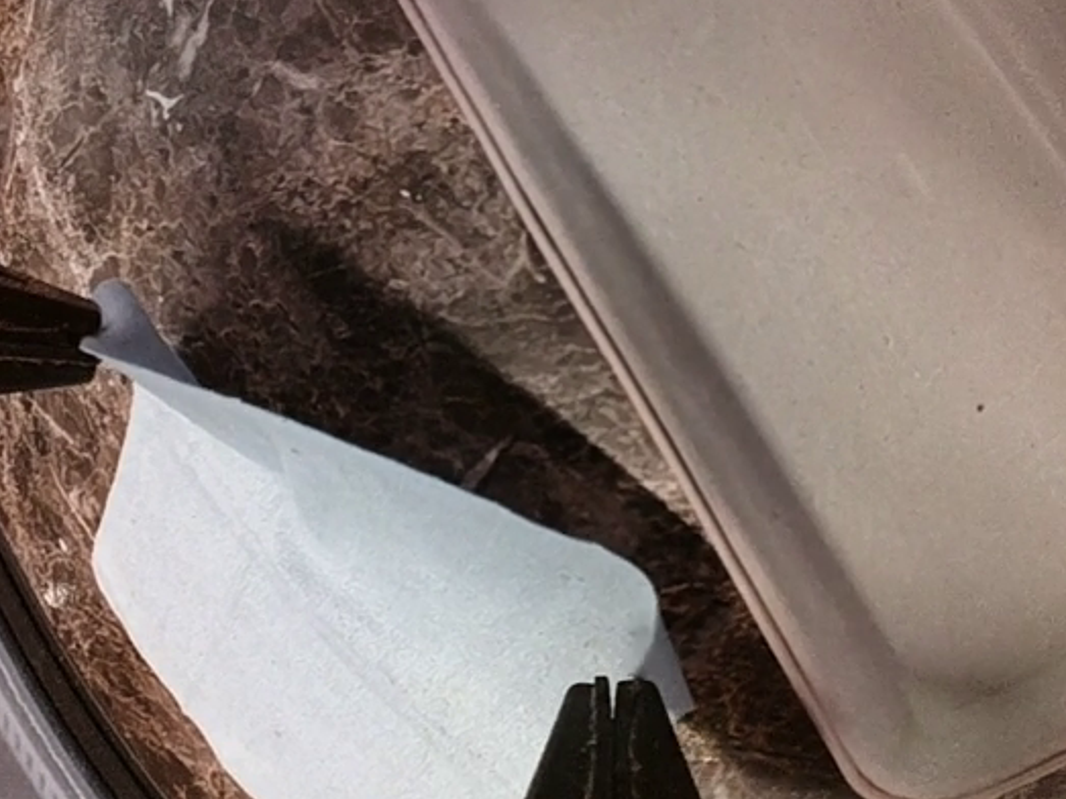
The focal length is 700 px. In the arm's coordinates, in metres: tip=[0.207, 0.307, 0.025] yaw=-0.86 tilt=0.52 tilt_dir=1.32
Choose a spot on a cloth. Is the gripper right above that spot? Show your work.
Cloth: pixel (365, 622)
Where the gripper would land: (636, 673)
Offset right in the picture ≈ -0.055 m
Offset up in the picture ≈ 0.000 m
Picture right, in the arm's axes = (cos(yaw), sin(yaw)) = (cos(-0.86), sin(-0.86)) = (0.652, -0.758)
Picture up, in the arm's axes = (-sin(yaw), cos(yaw)) = (0.758, 0.652)
Move = offset right · picture right + offset up · picture up = -0.055 · (0.652, -0.758) + 0.000 · (0.758, 0.652) = (-0.036, 0.042) m
New position = tip + move = (0.207, 0.307) + (-0.036, 0.042) = (0.171, 0.349) m
Distance to move = √((-0.036)² + 0.042²) = 0.055 m
Lined up (within 0.02 m)? 0.055 ≥ 0.02, so no
